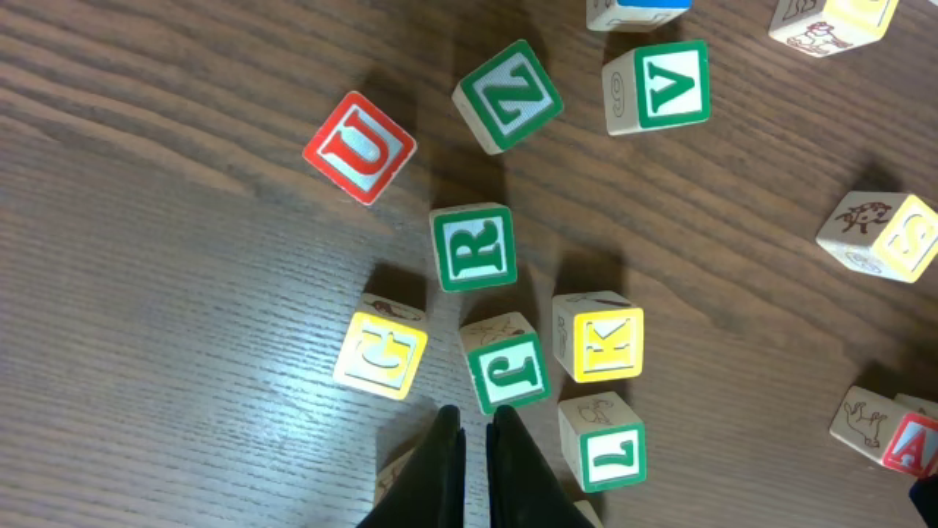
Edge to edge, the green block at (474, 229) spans 0.031m.
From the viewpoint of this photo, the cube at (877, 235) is 0.206m away.
